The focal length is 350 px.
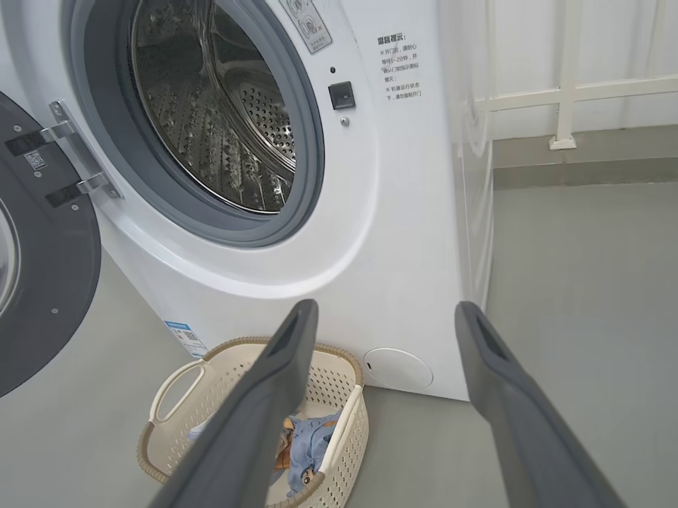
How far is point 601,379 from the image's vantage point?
0.478 metres

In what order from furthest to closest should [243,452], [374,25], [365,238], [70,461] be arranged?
[70,461]
[365,238]
[374,25]
[243,452]

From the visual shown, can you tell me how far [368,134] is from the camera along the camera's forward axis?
32.0 centimetres

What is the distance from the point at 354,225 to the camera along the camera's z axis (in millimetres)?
390

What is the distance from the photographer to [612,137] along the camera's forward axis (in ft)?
3.117

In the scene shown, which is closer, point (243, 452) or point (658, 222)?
point (243, 452)

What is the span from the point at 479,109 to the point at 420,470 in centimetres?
48.1

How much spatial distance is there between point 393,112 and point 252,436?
0.899 feet

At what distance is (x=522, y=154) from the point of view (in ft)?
3.269

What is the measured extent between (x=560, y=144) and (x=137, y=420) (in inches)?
48.11

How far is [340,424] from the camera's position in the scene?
382 mm

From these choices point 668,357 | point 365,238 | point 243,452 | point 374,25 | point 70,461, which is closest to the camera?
point 243,452

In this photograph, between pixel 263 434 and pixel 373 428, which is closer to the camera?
pixel 263 434

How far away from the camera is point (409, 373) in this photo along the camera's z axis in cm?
50.1

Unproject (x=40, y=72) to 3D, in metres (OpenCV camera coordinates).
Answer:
(-0.347, -0.212, 0.425)

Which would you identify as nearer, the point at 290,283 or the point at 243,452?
the point at 243,452

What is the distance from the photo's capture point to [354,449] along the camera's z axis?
1.368ft

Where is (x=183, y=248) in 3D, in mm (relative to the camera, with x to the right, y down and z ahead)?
(-230, -7, 547)

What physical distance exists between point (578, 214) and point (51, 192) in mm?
1027

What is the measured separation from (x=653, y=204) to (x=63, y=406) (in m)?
1.413

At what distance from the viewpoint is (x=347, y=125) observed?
32.6cm

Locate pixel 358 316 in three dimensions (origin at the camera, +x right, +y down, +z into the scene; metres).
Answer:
(0.026, 0.083, 0.464)

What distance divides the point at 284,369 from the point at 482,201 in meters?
0.478
